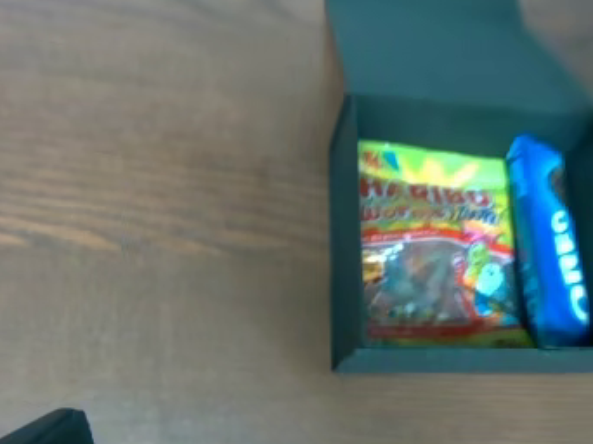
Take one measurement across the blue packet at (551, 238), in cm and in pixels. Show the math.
Physical size: about 4.3 cm
Endpoints: (516, 245), (574, 235)
Apparent size = sqrt((574 - 516)^2 + (245 - 235)^2) = 59 px
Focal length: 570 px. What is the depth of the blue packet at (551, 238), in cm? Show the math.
Distance from the camera = focal length * physical size / apparent size = 570 * 4.3 / 59 = 41.5 cm
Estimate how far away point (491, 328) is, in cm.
39.7
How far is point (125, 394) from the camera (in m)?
0.359
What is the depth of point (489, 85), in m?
0.421
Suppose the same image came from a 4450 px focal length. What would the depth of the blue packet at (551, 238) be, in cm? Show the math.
Distance from the camera = focal length * physical size / apparent size = 4450 * 4.3 / 59 = 324.3 cm
